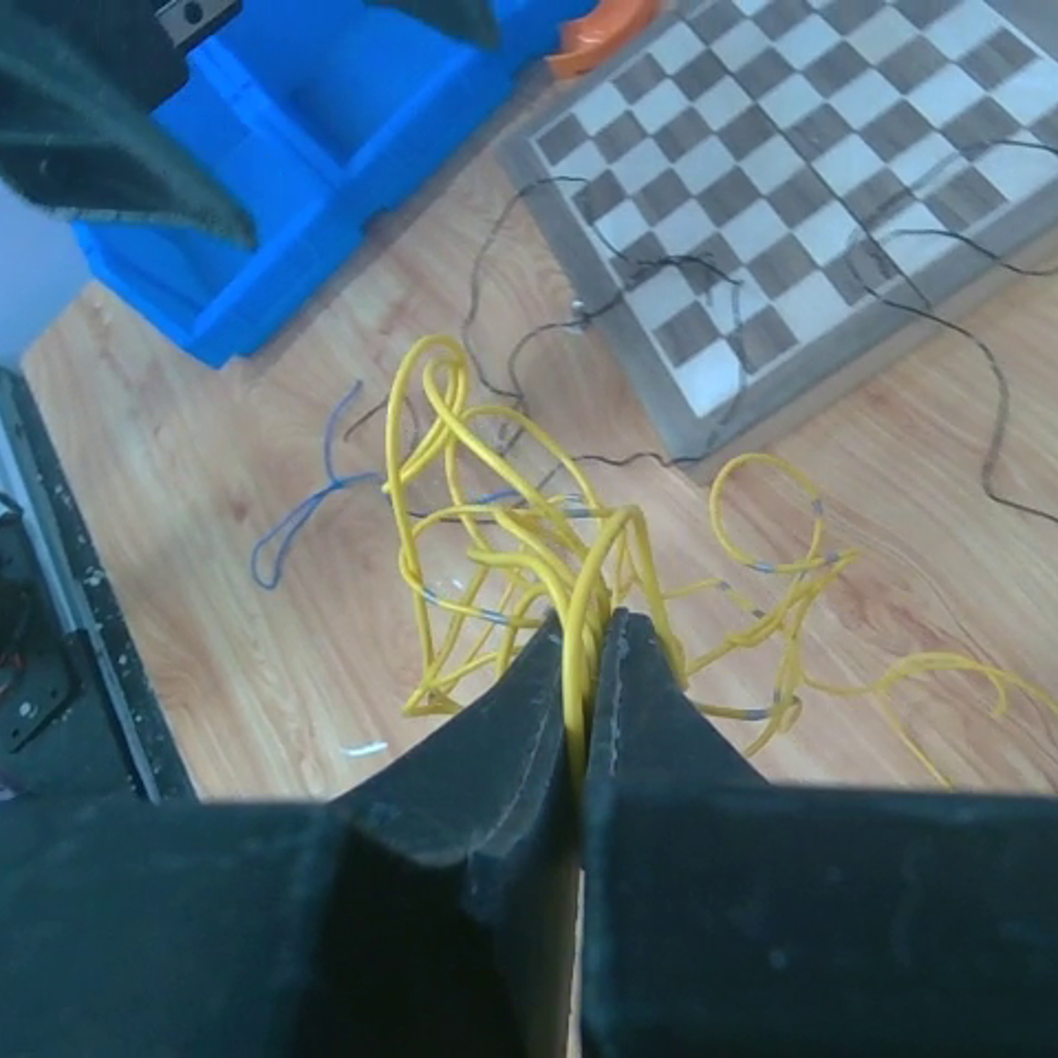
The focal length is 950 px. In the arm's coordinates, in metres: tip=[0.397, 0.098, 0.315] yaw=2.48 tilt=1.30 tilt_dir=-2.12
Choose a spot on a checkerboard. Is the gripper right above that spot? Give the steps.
Checkerboard: pixel (801, 126)
Spot straight below the gripper: (879, 822)
Offset right in the picture ~ 0.001 m
Offset up in the picture ~ 0.362 m
Picture right, in the arm's axes = (cos(yaw), sin(yaw)) = (cos(2.48), sin(2.48)) = (-0.789, 0.614)
Picture up, in the arm's axes = (-sin(yaw), cos(yaw)) = (-0.614, -0.789)
Move = offset right * picture right + offset up * picture up = 0.001 * (-0.789, 0.614) + 0.362 * (-0.614, -0.789) = (-0.223, -0.285) m
Goal = tip + move = (0.397, 0.098) + (-0.223, -0.285) = (0.174, -0.187) m
Distance to move = sqrt((-0.223)**2 + (-0.285)**2) = 0.362 m
Lined up (within 0.02 m)? 0.362 >= 0.02, so no
